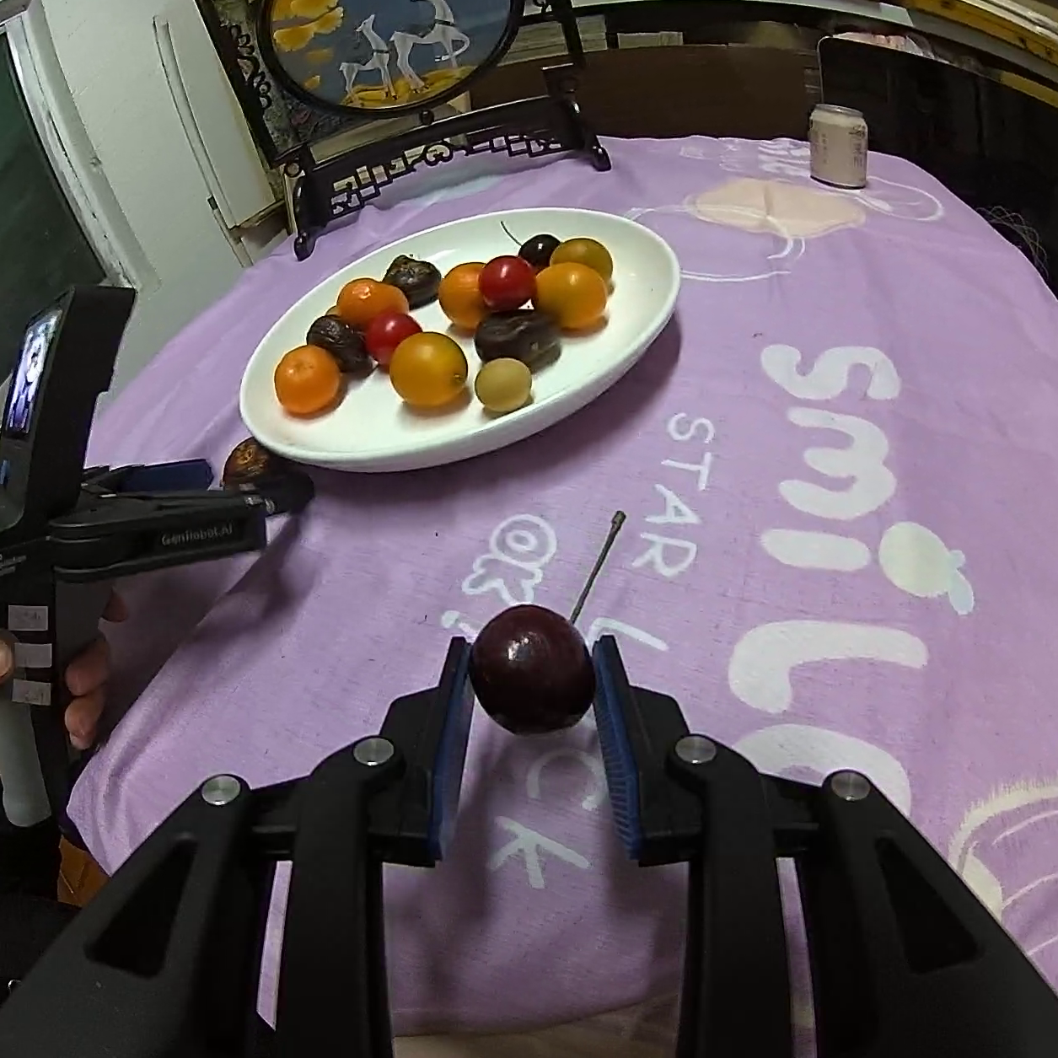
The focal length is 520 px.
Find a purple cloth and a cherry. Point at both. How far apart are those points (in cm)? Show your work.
Purple cloth: at (921, 326), depth ≈ 22.3 cm
Cherry: at (534, 675), depth ≈ 10.5 cm
Gap in the image plane ≈ 26.7 cm
Depth gap = 22.3 - 10.5 = 11.8 cm
Straight-line distance = √(gap in the image plane² + depth gap²) = √(26.7² + 11.8²) = 29.2 cm
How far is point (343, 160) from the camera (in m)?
0.494
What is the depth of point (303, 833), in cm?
5.5
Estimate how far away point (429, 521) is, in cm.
21.0
